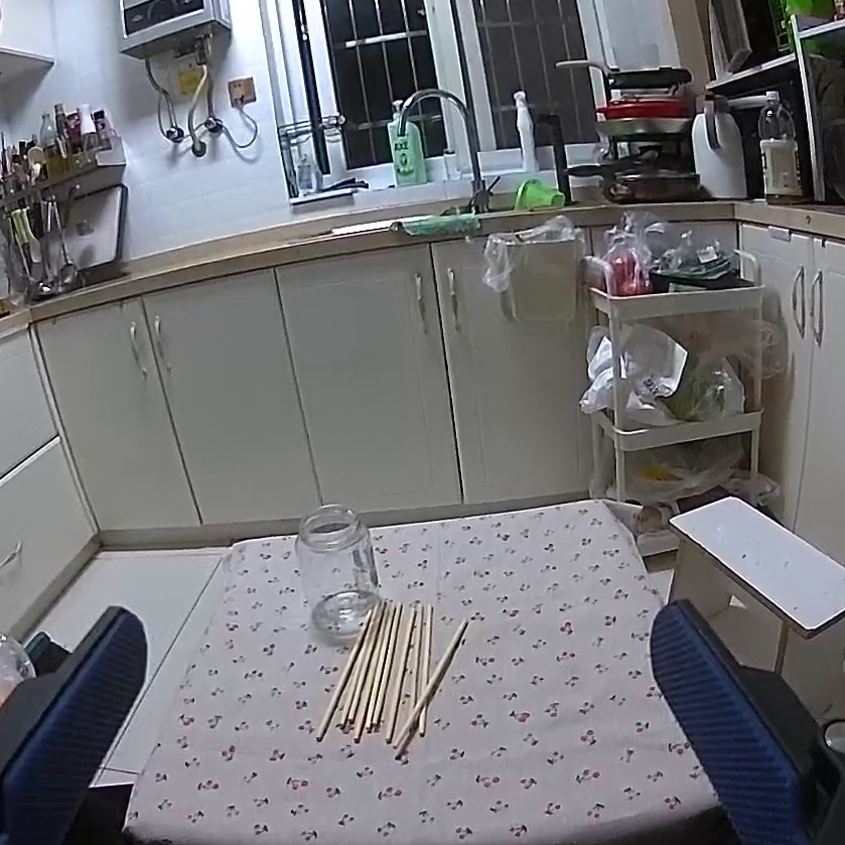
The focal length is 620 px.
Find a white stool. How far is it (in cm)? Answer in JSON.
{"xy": [789, 626], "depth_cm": 75.4}
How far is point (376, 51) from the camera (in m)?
1.772
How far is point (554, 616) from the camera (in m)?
0.623
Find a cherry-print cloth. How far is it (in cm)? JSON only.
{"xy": [554, 777], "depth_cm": 43.1}
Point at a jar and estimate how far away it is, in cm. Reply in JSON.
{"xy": [335, 545], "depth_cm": 63.6}
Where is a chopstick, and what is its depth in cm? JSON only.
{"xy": [453, 645], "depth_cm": 61.1}
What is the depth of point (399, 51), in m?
1.767
